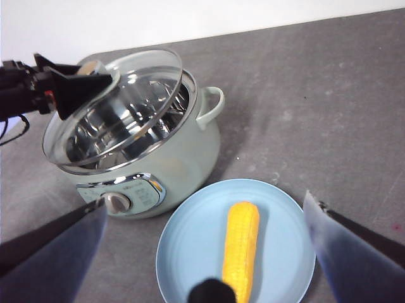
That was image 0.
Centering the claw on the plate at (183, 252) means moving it 1.3 inches left and 7.8 inches down.
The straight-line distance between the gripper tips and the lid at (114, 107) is 16.6 inches.
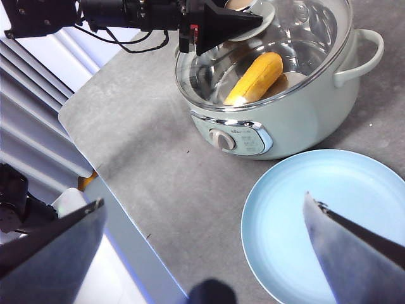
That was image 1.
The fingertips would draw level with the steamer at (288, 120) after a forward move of 8.5 inches.
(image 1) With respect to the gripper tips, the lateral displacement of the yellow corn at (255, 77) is 2.8 inches right.
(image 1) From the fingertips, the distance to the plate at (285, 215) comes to 10.6 inches.
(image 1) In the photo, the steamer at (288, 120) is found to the right of the gripper.
